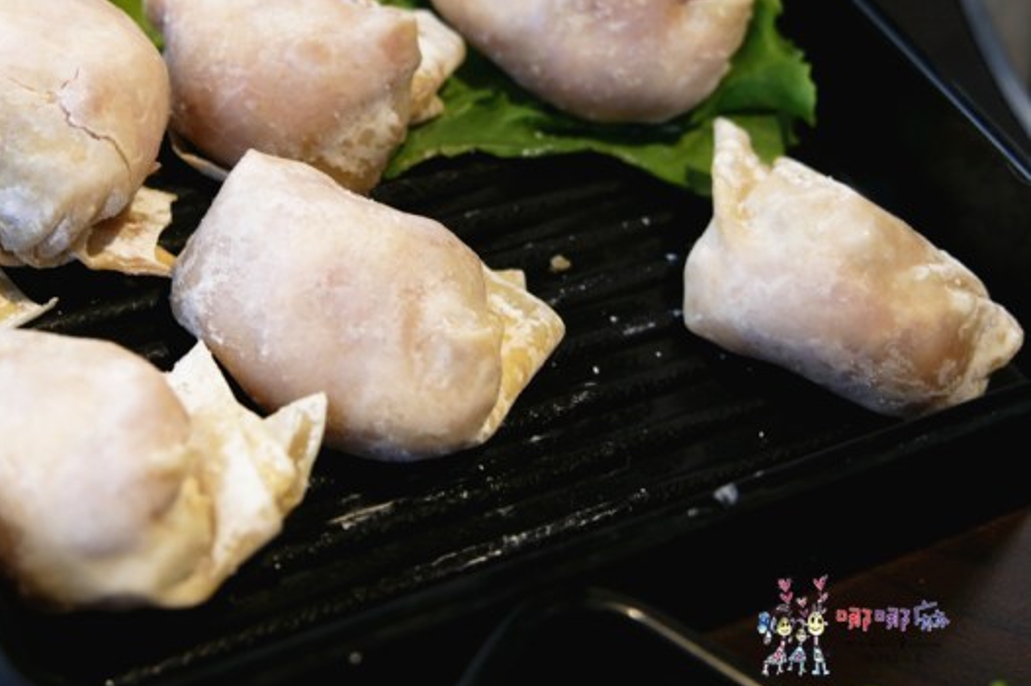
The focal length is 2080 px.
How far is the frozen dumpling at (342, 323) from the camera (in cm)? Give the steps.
Edge pixels: (199, 221), (512, 408)
Actual span ≈ 5.1 cm
Span in the image = √((512 − 199)² + (408 − 221)²) = 365 px
Distance from the camera = focal length × actual span ÷ span in the image = 2080 × 5.1 ÷ 365 = 29.1 cm
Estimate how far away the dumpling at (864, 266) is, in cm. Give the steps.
Edge pixels: (712, 180), (1020, 349)
Actual span ≈ 5.4 cm
Span in the image = √((1020 − 712)² + (349 − 180)²) = 351 px
Distance from the camera = focal length × actual span ÷ span in the image = 2080 × 5.4 ÷ 351 = 32.0 cm
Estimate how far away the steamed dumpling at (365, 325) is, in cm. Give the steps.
Edge pixels: (198, 223), (510, 410)
Actual span ≈ 5.1 cm
Span in the image = √((510 − 198)² + (410 − 223)²) = 364 px
Distance from the camera = focal length × actual span ÷ span in the image = 2080 × 5.1 ÷ 364 = 29.1 cm
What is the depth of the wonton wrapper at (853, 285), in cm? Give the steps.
Edge pixels: (712, 180), (1020, 349)
Actual span ≈ 5.4 cm
Span in the image = √((1020 − 712)² + (349 − 180)²) = 351 px
Distance from the camera = focal length × actual span ÷ span in the image = 2080 × 5.4 ÷ 351 = 32.0 cm
